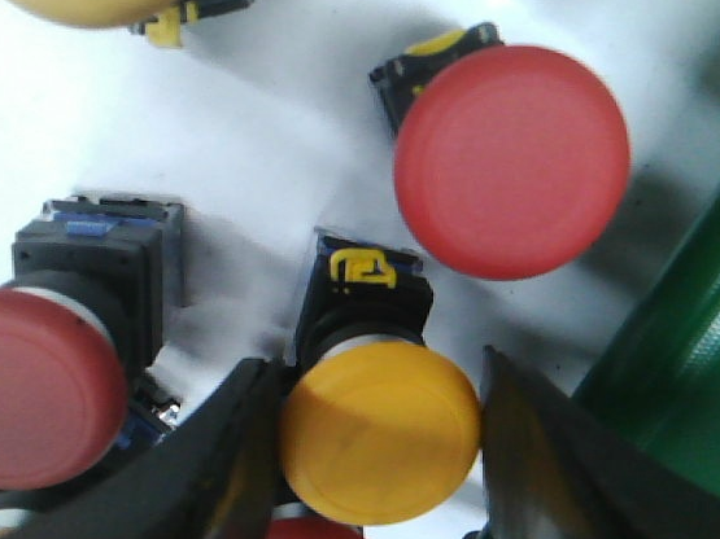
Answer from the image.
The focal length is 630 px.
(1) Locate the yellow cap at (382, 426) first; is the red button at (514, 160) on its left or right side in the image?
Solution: Right
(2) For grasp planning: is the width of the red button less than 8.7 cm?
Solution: Yes
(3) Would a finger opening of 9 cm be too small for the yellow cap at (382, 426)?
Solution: No
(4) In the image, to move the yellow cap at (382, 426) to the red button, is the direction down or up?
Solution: Up
